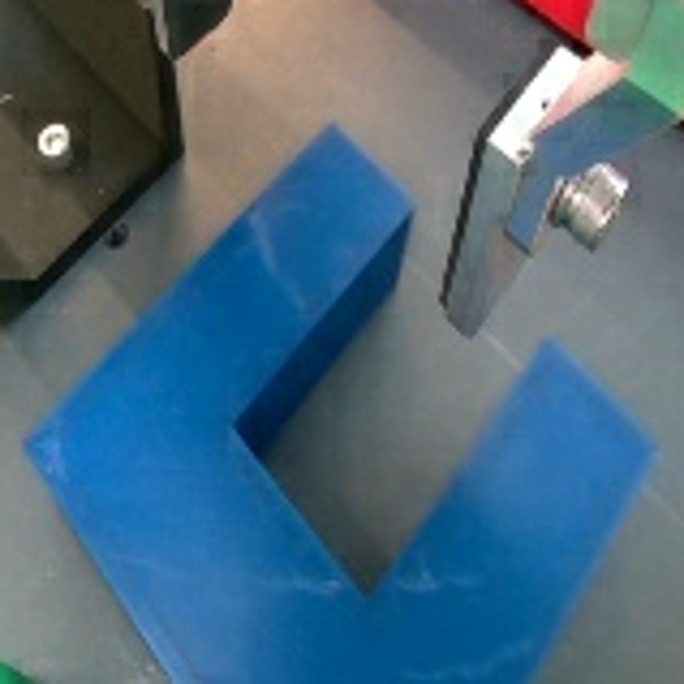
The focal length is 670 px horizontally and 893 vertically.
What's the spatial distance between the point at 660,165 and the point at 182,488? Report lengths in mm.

174

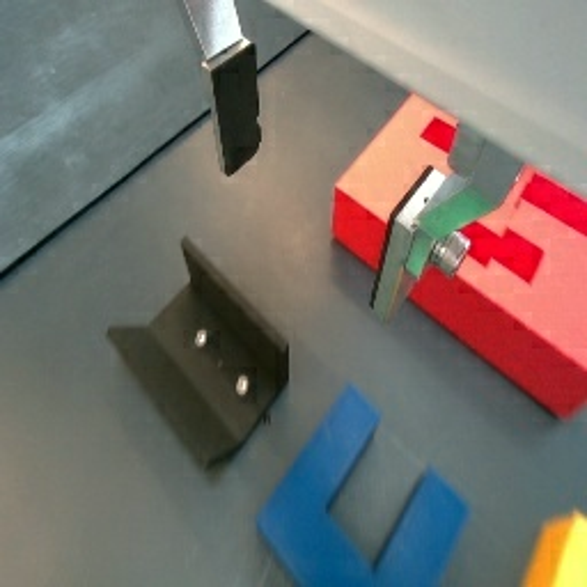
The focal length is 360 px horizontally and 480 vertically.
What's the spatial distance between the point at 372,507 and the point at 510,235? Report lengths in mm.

207

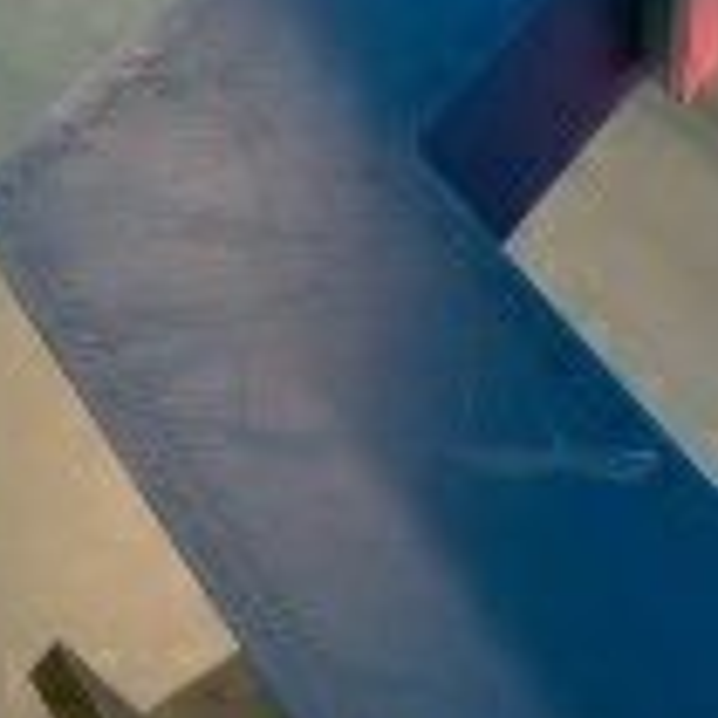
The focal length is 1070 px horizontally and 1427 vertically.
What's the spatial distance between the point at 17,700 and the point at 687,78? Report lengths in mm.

186

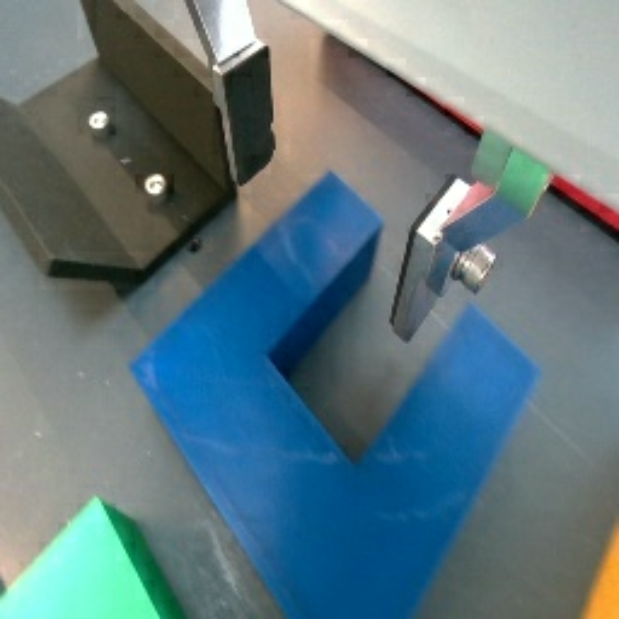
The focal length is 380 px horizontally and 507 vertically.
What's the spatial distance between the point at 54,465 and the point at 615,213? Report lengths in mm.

265

